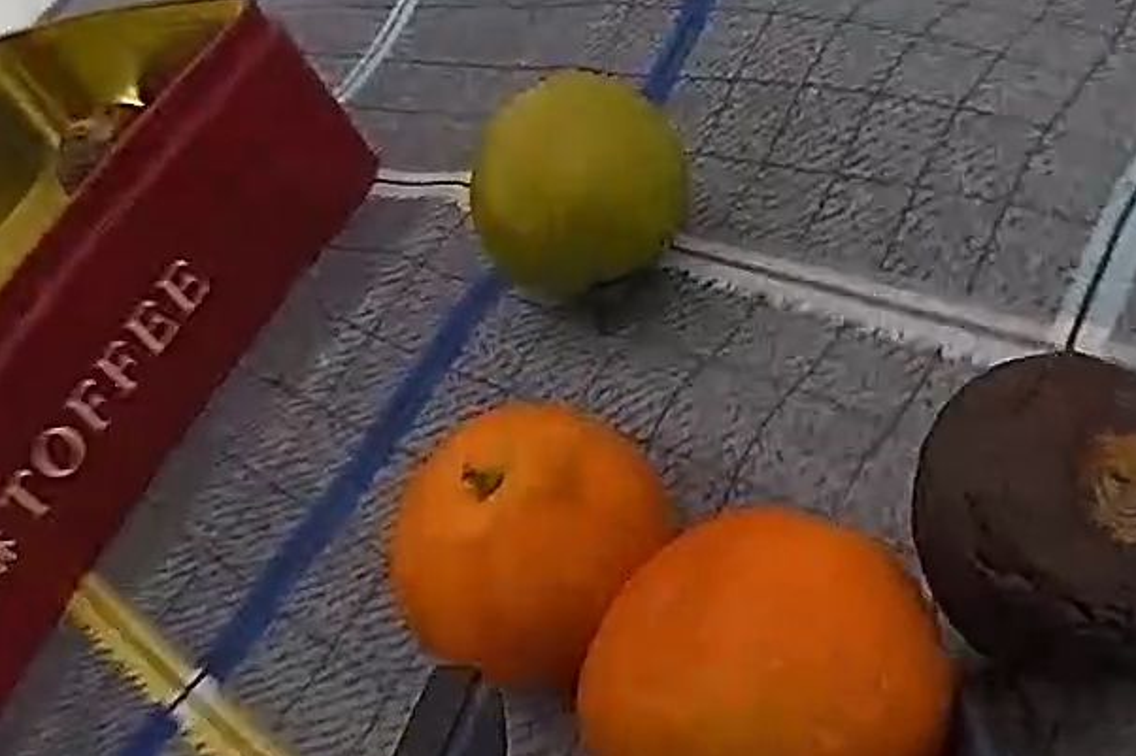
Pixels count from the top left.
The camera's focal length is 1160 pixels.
If a robot used the orange at (770, 681)'s position as its estimate of where the green round fruit at (582, 178) is, which way would that estimate be off in the image, left or right?
Answer: Right
Which direction should the green round fruit at (582, 178) be pushed, away from the camera or toward the camera, so it ends up the same distance from the lens as the orange at (770, 681)?
Answer: Toward the camera
If I nudge the orange at (770, 681) closer to the dark matte brown fruit at (1084, 511), which way does it travel in the photo, right or left?
Answer: Right
Someone says the green round fruit at (582, 178) is farther from the camera than the orange at (770, 681). Are they right?
Answer: Yes
If this photo were printed on thin paper and held up to a light, would the green round fruit at (582, 178) look to the right or left of the dark matte brown fruit at (1084, 511) when seen from the front?
Answer: Left
